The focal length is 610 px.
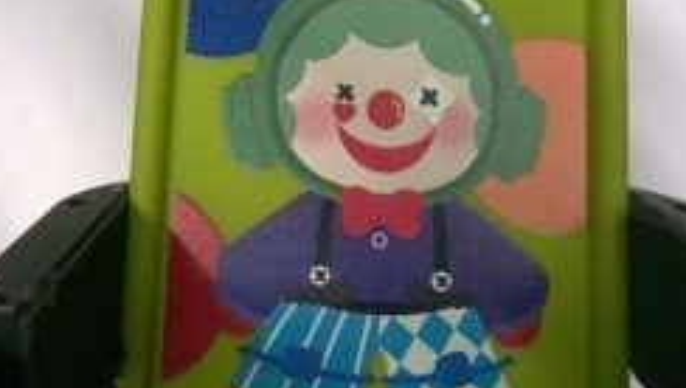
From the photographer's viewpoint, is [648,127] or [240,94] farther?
[648,127]

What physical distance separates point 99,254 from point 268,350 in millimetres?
25

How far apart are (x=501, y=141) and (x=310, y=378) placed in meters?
0.040

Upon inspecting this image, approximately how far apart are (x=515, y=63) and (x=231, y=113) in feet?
0.129

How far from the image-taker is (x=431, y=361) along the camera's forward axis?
8.1cm

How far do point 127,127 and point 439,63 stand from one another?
122mm

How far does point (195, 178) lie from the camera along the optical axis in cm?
8.1

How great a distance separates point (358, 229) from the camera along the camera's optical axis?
0.269 ft

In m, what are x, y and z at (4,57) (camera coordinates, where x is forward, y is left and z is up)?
(0.182, 0.105, 0.042)

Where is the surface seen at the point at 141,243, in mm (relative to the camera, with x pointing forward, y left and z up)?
(80, 27, -6)

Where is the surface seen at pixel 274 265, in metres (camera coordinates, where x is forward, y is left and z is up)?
(0.081, 0.009, -0.009)

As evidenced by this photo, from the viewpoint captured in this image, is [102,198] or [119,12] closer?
[102,198]

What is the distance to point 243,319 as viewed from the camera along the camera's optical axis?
80 mm

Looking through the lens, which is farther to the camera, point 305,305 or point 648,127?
point 648,127

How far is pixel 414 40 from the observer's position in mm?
84

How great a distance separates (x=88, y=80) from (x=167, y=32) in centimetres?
11.3

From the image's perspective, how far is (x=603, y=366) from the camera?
0.081 metres

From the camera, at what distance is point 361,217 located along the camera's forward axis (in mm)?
82

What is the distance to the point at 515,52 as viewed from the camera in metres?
0.085

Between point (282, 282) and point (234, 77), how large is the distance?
0.029m

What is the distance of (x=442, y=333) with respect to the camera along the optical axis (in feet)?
0.267
